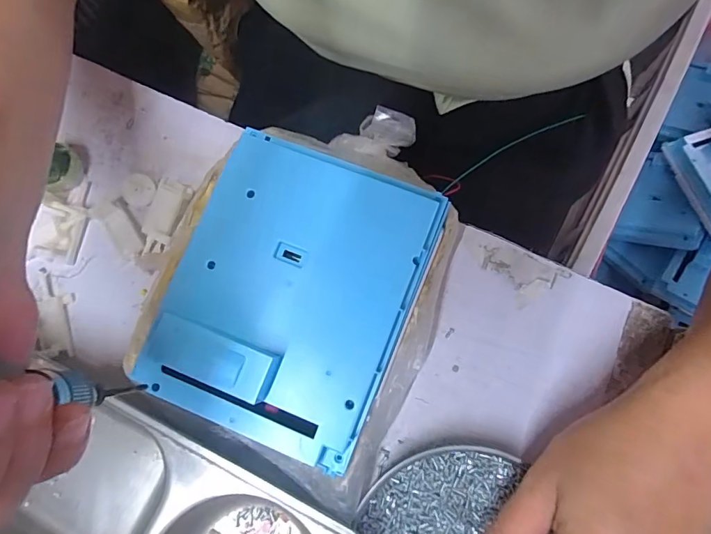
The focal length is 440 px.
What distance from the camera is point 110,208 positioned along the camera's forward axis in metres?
0.309

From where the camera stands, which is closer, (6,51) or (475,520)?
(6,51)

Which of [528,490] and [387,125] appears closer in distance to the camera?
[528,490]

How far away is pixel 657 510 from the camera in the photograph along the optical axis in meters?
0.175

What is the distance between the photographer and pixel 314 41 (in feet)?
0.925

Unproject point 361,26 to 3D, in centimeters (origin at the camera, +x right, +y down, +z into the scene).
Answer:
(0.3, -13.2, 24.2)

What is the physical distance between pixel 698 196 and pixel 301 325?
2.009 feet

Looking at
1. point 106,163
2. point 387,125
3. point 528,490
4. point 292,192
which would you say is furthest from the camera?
point 106,163

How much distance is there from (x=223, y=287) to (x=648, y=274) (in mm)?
636

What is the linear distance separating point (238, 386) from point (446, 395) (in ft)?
0.440

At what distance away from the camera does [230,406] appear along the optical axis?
0.226 metres

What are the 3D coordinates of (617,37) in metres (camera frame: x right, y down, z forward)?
(0.127, -0.111, 0.215)

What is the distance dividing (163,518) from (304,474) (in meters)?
0.080

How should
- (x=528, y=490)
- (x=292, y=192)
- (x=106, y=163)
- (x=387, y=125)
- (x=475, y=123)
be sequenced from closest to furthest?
(x=528, y=490)
(x=292, y=192)
(x=387, y=125)
(x=106, y=163)
(x=475, y=123)

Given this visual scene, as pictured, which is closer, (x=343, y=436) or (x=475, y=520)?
(x=343, y=436)

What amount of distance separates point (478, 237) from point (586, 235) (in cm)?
34.3

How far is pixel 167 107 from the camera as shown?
332mm

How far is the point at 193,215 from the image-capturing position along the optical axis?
266 mm

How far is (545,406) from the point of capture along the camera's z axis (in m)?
0.276

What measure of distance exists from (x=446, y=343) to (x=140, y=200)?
234mm

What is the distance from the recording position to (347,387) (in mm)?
224

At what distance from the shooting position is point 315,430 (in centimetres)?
22.1

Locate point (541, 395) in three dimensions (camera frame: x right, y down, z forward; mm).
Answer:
(117, 81, 278)
